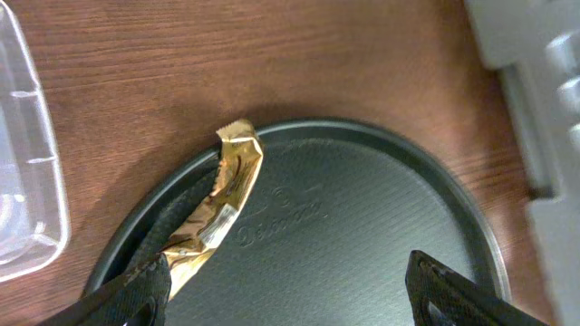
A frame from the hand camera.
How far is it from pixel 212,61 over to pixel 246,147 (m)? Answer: Around 0.095 meters, point to point.
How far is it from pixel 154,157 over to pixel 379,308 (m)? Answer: Around 0.228 meters, point to point.
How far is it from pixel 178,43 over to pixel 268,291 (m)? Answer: Around 0.214 meters, point to point.
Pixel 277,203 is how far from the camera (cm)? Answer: 24.3 centimeters, roughly.
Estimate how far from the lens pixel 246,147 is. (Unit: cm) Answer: Approximately 20.0 centimeters.
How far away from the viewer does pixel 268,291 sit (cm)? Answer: 23.4 centimeters or so.
